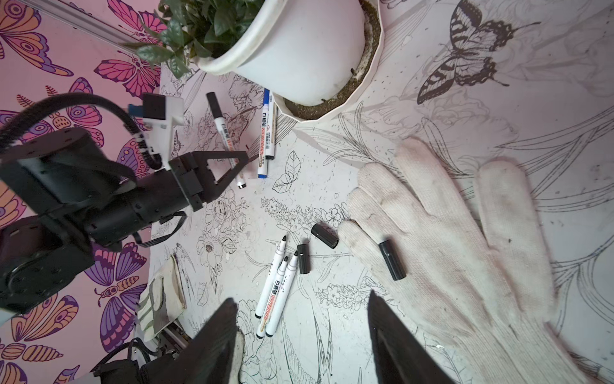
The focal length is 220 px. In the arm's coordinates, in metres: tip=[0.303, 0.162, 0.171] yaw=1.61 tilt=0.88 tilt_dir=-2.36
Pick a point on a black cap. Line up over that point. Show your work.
Black cap: pixel (387, 248)
Where the gripper would land: (394, 260)
Offset right in the picture ≈ -0.007 m
Offset up in the picture ≈ 0.010 m
Picture right, in the arm's axes = (cos(yaw), sin(yaw)) = (cos(1.61), sin(1.61)) = (-0.039, 0.999)
Picture up, in the arm's axes = (-sin(yaw), cos(yaw)) = (-0.999, -0.039)
Move = offset right × picture right + offset up × picture up = -0.007 × (-0.039, 0.999) + 0.010 × (-0.999, -0.039) = (-0.010, -0.007) m
Goal = tip + move = (0.303, 0.162) + (-0.010, -0.007) = (0.293, 0.155) m
Distance to move = √((-0.010)² + (-0.007)²) = 0.012 m
Already lined up (within 0.02 m)? 0.012 < 0.02, so yes
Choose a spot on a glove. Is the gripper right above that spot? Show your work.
Glove: pixel (476, 290)
Where the gripper would land: (394, 260)
Offset right in the picture ≈ 0.058 m
Offset up in the picture ≈ -0.017 m
Picture right, in the arm's axes = (cos(yaw), sin(yaw)) = (cos(1.61), sin(1.61)) = (-0.039, 0.999)
Picture up, in the arm's axes = (-sin(yaw), cos(yaw)) = (-0.999, -0.039)
Move = offset right × picture right + offset up × picture up = 0.058 × (-0.039, 0.999) + (-0.017) × (-0.999, -0.039) = (0.015, 0.059) m
Goal = tip + move = (0.303, 0.162) + (0.015, 0.059) = (0.318, 0.221) m
Distance to move = √(0.015² + 0.059²) = 0.061 m
Lined up (within 0.02 m)? 0.061 ≥ 0.02, so no
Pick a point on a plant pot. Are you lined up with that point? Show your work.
Plant pot: pixel (297, 52)
Where the gripper would land: (394, 260)
Offset right in the picture ≈ -0.049 m
Offset up in the picture ≈ 0.176 m
Picture right, in the arm's axes = (cos(yaw), sin(yaw)) = (cos(1.61), sin(1.61)) = (-0.039, 0.999)
Picture up, in the arm's axes = (-sin(yaw), cos(yaw)) = (-0.999, -0.039)
Move = offset right × picture right + offset up × picture up = -0.049 × (-0.039, 0.999) + 0.176 × (-0.999, -0.039) = (-0.174, -0.056) m
Goal = tip + move = (0.303, 0.162) + (-0.174, -0.056) = (0.129, 0.106) m
Distance to move = √((-0.174)² + (-0.056)²) = 0.183 m
Lined up (within 0.02 m)? 0.183 ≥ 0.02, so no
